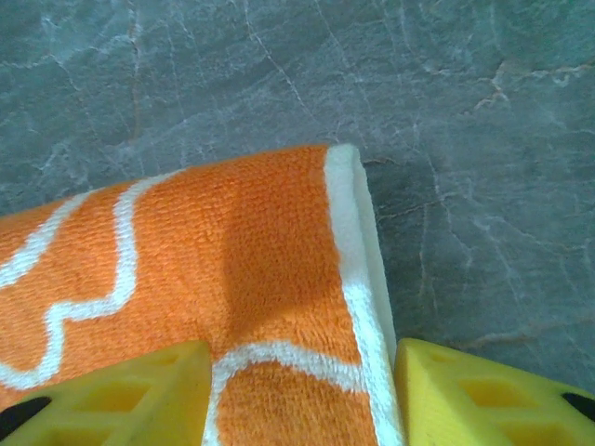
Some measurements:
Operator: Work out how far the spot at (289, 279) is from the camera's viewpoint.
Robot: 87 millimetres.
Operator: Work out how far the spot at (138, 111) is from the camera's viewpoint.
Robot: 117 millimetres.
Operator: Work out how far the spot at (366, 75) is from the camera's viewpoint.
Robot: 100 millimetres.
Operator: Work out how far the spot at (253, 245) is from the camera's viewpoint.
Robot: 89 millimetres.
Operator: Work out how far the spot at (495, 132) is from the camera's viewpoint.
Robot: 95 millimetres.
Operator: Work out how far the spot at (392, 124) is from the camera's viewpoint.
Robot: 100 millimetres.
